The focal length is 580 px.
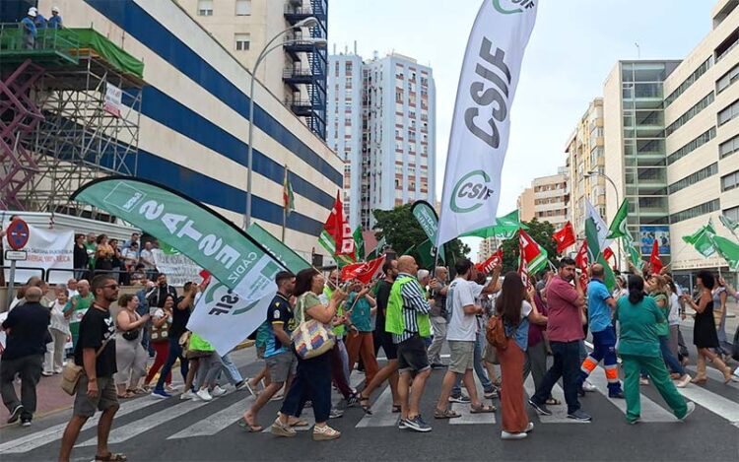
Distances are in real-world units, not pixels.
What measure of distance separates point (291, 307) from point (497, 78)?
3.95m

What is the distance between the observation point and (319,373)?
6.08m

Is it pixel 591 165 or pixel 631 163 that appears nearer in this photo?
pixel 631 163

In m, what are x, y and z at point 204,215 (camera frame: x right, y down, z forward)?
(-1.81, -0.17, 6.38)

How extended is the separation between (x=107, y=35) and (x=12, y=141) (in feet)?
25.5

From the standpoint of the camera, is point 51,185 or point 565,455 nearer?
point 565,455

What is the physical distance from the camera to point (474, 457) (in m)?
5.25

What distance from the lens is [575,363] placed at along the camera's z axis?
6668 mm

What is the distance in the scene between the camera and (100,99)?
21953 mm

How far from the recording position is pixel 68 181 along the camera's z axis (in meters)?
22.3

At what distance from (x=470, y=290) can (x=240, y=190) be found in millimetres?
34786

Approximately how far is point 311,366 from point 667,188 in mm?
66989

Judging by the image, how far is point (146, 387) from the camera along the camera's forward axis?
9.60m

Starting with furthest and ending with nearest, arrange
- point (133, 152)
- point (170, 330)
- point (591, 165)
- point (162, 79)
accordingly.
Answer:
1. point (591, 165)
2. point (162, 79)
3. point (133, 152)
4. point (170, 330)

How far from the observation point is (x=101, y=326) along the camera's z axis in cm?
536

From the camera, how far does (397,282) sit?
21.9ft

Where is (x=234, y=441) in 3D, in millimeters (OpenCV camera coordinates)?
(-1416, 2204, 6094)

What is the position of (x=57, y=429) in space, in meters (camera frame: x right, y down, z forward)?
(-3.79, 2.42, 7.08)

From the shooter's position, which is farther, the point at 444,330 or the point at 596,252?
the point at 596,252

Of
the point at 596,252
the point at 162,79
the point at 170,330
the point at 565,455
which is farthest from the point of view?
the point at 162,79

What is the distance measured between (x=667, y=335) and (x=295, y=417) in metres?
5.55

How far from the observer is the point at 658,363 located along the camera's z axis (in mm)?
6371

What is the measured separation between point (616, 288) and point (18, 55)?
19.5 metres
